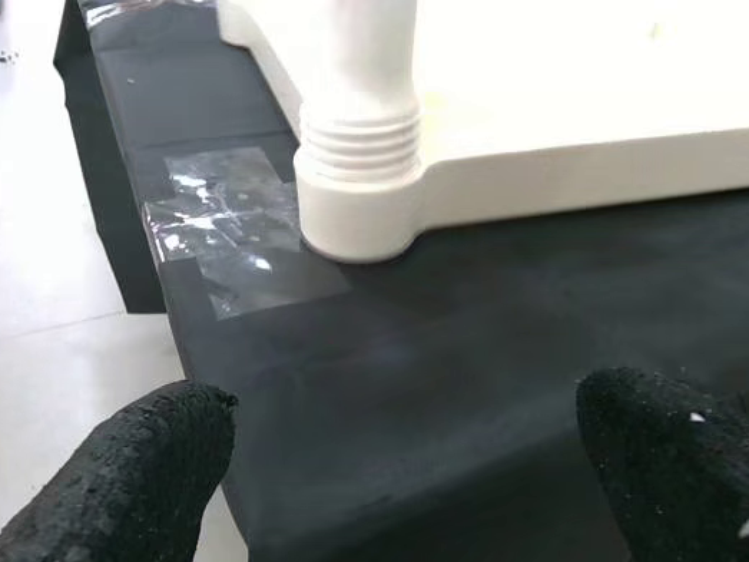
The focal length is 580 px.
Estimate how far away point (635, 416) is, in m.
0.083
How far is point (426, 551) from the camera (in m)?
0.167
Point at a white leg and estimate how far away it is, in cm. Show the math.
Pixel: (358, 161)
Edge pixels: (301, 130), (418, 130)
Apparent size = 418 - 301 = 117 px
Real size ≈ 4.4 cm
Distance = focal length * real size / apparent size = 580 * 4.4 / 117 = 21.8 cm
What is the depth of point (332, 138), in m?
0.210
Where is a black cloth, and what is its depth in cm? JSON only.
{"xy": [711, 501], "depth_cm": 6.7}
